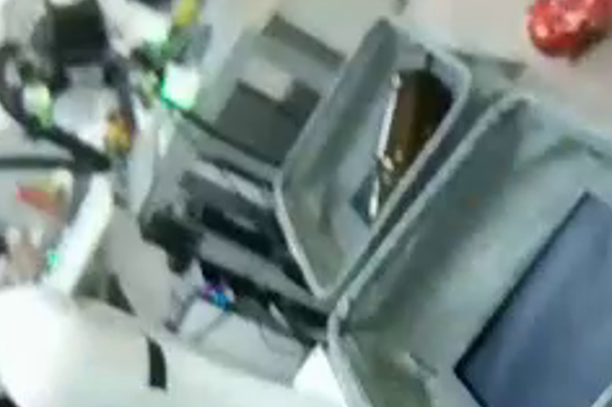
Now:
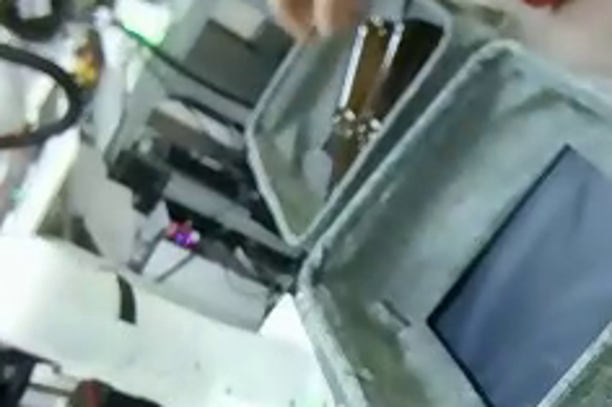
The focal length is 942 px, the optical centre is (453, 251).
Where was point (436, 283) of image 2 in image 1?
[463, 332]
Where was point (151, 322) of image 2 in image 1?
[182, 377]
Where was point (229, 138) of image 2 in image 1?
[261, 198]
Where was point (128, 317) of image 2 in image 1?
[161, 374]
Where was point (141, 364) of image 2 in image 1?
out of view
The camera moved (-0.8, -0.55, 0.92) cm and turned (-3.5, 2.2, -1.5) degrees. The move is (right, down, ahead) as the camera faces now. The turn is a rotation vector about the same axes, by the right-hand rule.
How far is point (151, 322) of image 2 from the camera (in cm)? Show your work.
In image 1: (182, 377)
Lens distortion: too large to triangulate
Depth: about 97.2 cm
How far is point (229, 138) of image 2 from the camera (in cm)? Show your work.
In image 1: (261, 198)
Lens distortion: small
Corrected for the turn = (261, 198) rotated by (3.5, -2.2, 1.5) degrees = (224, 134)
Parallax in x = 224 - 229 = -5 px, too small to triangulate
Depth: about 248.3 cm
